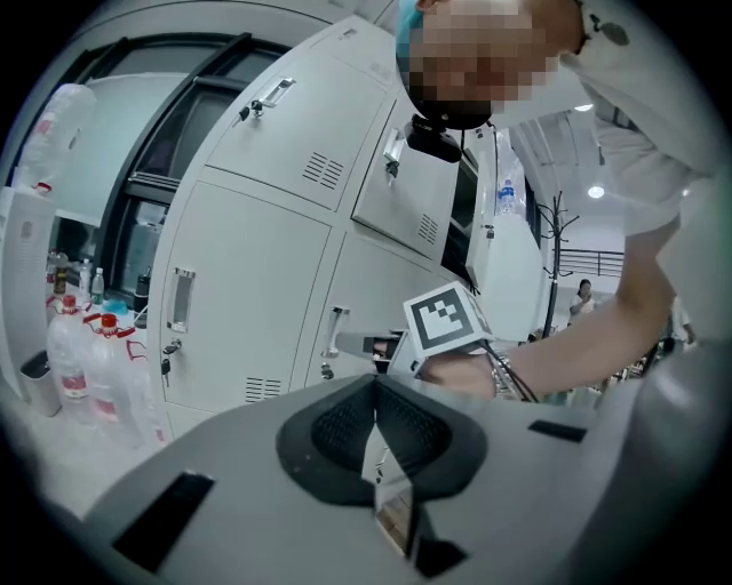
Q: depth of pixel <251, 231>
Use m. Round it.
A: approx. 0.25 meters
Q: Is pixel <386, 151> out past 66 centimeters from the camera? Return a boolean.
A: false
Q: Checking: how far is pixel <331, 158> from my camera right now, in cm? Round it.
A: approx. 29 centimeters
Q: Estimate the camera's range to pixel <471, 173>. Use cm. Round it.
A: approx. 53 centimeters
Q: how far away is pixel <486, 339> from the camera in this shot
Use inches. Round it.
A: approx. 6 inches
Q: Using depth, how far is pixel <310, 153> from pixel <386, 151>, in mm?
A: approx. 172 millimeters
